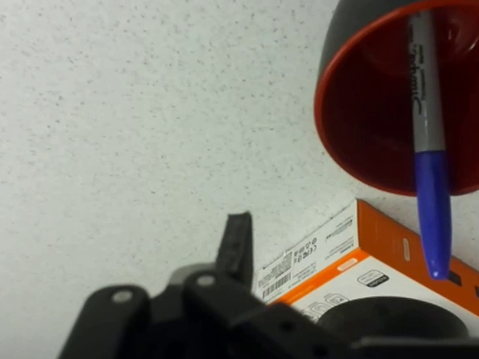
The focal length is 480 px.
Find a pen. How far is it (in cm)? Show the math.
Location: (434, 216)
Endpoints: (414, 147), (445, 144)
Apparent span = √((445 − 414)² + (147 − 144)²) = 31 px
Actual span ≈ 1.2 cm
Depth = focal length × actual span ÷ apparent span = 480 × 1.2 ÷ 31 = 18.6 cm
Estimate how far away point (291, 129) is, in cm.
30.0
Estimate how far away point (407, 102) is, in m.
0.24
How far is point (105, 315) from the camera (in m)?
0.10
